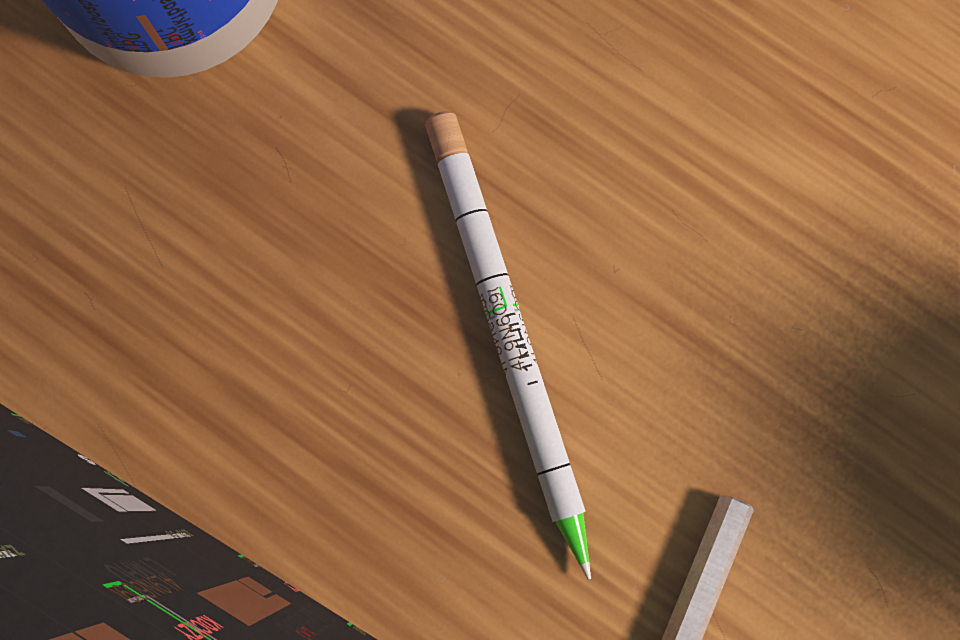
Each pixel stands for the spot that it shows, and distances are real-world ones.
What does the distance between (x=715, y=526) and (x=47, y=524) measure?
0.137 m

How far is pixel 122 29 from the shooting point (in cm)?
23.5

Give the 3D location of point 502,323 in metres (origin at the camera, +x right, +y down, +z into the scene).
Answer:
(0.005, 0.001, 0.244)

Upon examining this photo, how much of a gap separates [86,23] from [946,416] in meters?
0.206

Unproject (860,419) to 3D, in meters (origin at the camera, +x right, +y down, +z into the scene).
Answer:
(0.085, 0.022, 0.248)

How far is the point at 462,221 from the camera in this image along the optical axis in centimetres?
24.9

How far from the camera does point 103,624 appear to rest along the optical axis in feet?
0.444

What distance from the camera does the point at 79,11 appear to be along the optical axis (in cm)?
22.9

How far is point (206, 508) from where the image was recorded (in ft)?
0.804

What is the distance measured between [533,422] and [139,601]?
0.105 m

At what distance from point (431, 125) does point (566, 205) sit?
0.036 metres

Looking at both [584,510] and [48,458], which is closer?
[48,458]

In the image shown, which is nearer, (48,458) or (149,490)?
(48,458)

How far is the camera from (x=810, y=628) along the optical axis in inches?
9.49

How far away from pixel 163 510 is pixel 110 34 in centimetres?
10.3

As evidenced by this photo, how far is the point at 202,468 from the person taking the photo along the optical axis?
0.246m

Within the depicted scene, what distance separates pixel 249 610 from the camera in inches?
7.56

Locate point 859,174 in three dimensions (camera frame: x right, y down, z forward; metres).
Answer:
(0.088, -0.034, 0.258)

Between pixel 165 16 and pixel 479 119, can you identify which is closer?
pixel 165 16

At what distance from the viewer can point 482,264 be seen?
9.71 inches

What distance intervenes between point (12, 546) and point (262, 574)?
0.306ft
